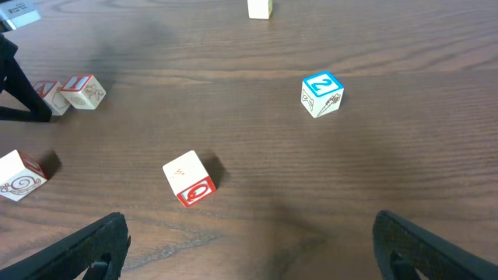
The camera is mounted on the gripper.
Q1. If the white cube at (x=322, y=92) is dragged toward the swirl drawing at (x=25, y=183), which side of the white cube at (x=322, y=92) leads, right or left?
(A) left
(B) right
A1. (A)

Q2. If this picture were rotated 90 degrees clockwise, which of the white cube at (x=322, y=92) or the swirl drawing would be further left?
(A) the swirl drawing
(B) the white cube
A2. (A)

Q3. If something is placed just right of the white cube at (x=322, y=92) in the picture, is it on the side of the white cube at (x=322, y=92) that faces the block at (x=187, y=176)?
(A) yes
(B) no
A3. (B)

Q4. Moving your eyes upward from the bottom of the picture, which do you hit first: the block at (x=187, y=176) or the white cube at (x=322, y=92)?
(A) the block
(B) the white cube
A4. (A)

